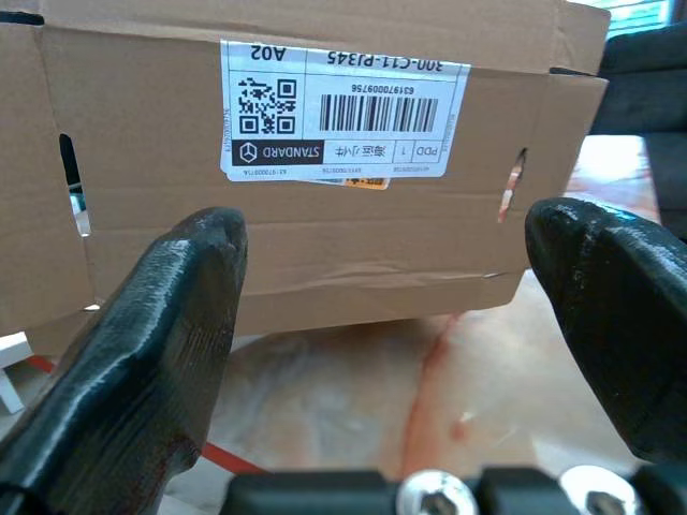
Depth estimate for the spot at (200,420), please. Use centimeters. 7.2 centimeters
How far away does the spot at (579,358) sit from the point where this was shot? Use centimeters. 8.4 centimeters
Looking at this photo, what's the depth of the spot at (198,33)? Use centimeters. 14.3 centimeters
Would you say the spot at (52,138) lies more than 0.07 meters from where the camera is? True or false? true
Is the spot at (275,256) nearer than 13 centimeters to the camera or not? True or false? false
